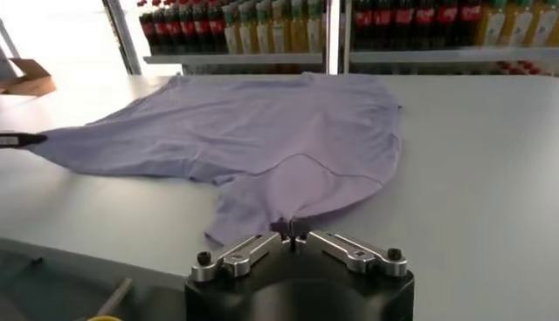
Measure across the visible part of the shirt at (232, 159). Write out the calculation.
True span ≈ 51.3 cm
Endpoints: (53, 162), (398, 157)
Span in pixels = √((398 − 53)² + (162 − 157)²) = 345 px
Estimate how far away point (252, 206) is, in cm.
32.0
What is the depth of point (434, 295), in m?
0.234
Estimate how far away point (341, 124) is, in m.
0.482
